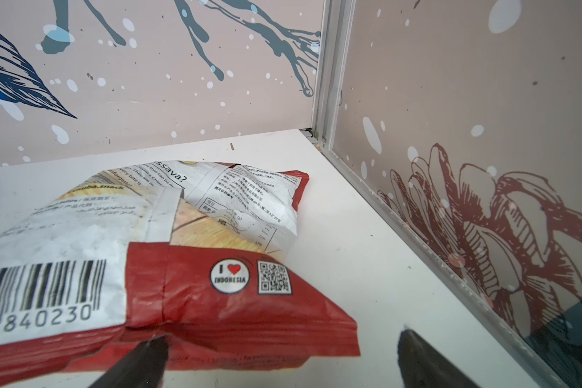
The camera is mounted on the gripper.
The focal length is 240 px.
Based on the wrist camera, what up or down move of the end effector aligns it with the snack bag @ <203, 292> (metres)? up: 0.006
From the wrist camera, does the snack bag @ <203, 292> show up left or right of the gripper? left
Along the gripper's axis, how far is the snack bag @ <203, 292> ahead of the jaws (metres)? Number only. 0.020
